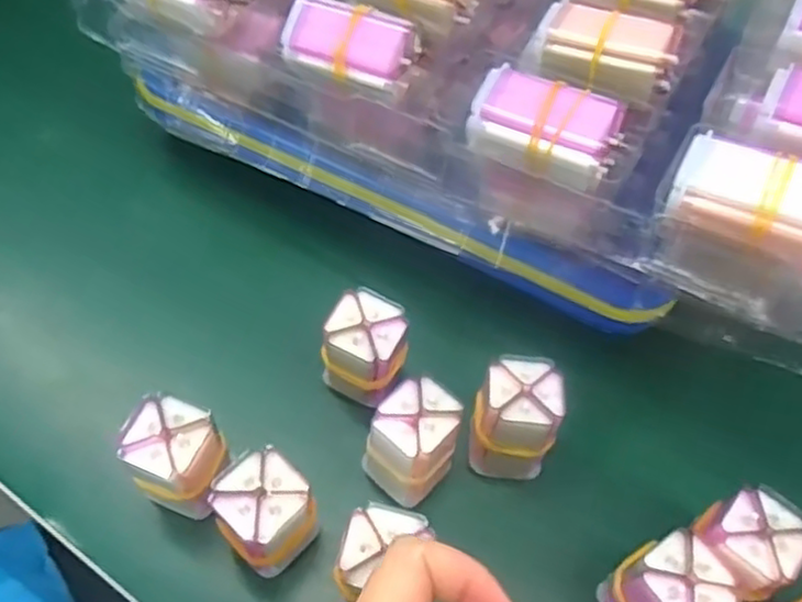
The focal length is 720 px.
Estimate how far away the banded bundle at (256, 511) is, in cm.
30.5
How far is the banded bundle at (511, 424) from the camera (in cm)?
33.3
